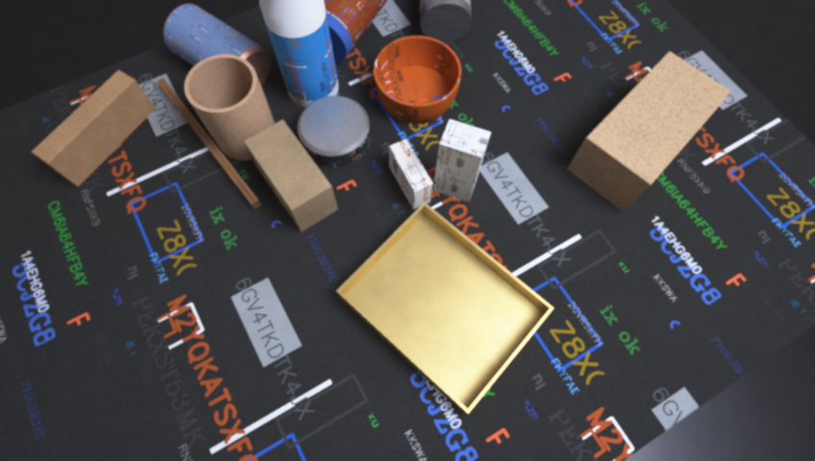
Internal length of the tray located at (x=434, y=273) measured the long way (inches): 6.8in
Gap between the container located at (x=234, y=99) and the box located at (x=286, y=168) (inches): 0.4in
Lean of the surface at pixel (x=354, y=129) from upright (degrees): 90 degrees
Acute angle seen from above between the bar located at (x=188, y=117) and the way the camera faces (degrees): 41 degrees
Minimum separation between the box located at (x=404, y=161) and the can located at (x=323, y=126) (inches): 1.4in
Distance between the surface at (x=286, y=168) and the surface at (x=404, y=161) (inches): 5.0in
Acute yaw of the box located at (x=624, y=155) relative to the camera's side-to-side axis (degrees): 46 degrees
